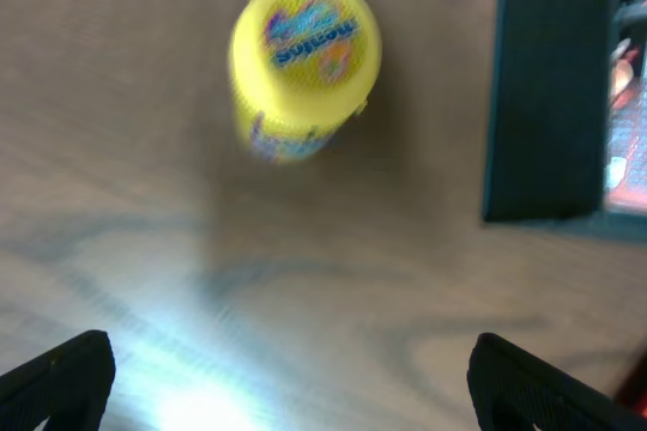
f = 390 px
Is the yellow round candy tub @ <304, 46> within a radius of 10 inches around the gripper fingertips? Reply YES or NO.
YES

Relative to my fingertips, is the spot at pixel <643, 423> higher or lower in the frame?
lower

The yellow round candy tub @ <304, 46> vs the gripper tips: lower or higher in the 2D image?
higher

